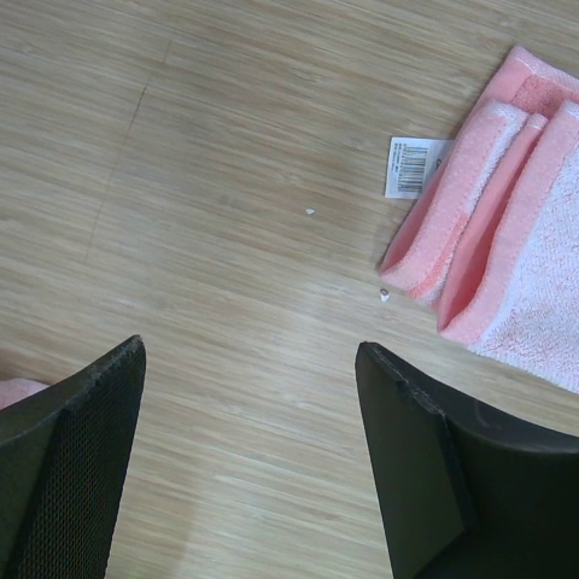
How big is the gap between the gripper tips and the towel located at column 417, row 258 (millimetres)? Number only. 124
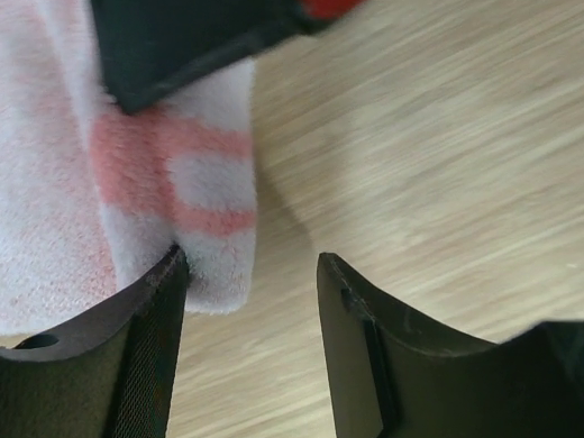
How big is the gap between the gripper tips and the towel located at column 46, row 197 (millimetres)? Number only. 70
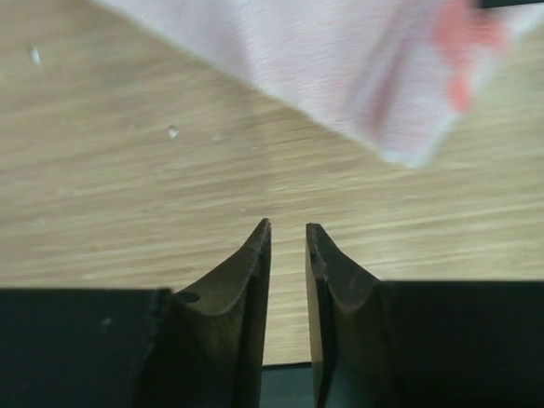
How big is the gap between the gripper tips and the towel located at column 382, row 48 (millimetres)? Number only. 85
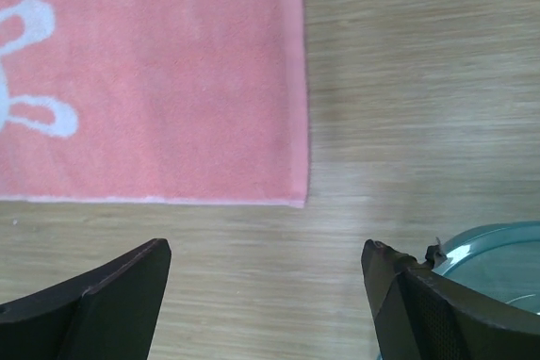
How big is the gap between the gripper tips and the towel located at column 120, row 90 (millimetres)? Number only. 232
